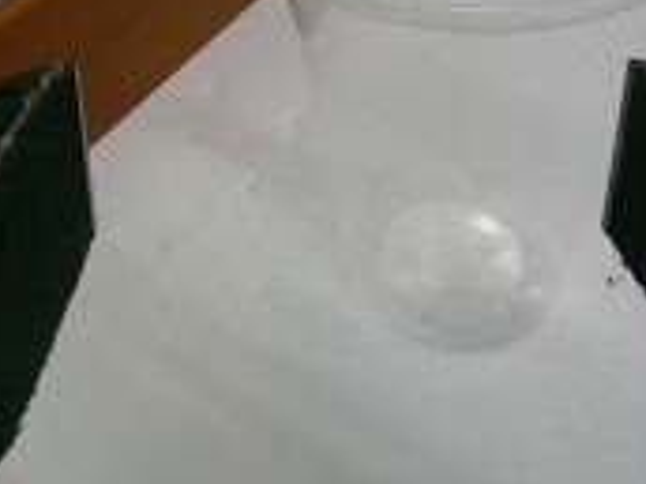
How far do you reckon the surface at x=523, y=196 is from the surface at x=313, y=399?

~65 millimeters

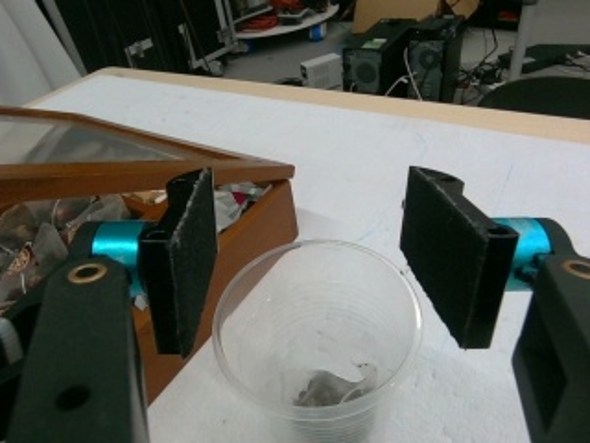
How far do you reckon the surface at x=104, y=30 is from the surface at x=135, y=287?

~2136 millimeters

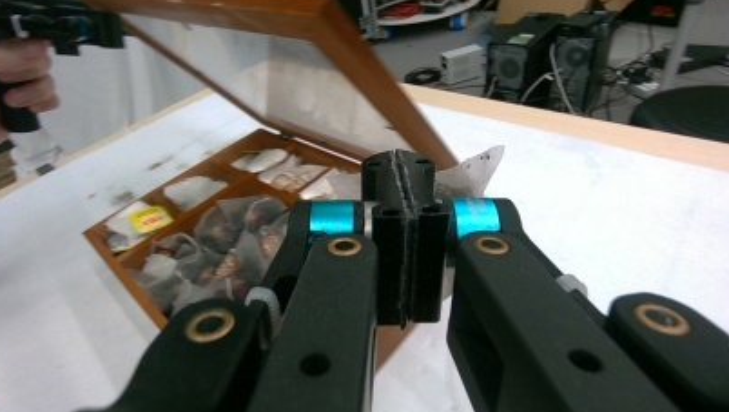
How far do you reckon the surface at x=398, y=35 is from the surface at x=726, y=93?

~2209 millimeters

